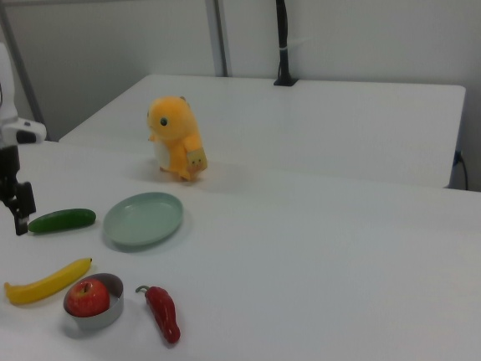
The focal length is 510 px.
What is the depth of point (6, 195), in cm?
92.5
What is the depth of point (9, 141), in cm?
88.3
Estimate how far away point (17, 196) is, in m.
0.904
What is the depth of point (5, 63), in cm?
85.5
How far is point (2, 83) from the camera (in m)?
0.853
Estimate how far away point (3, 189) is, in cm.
92.3
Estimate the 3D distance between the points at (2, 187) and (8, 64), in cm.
22.0
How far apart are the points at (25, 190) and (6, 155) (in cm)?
7.0
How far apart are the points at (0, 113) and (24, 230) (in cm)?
22.0
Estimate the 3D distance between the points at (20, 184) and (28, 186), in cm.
1.3
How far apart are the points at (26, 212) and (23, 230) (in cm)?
4.4
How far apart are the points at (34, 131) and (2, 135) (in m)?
0.054
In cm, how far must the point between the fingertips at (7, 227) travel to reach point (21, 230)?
5.5
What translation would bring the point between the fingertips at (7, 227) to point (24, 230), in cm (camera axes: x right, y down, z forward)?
4.6, 0.4, -3.3
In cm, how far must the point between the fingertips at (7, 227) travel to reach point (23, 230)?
5.7
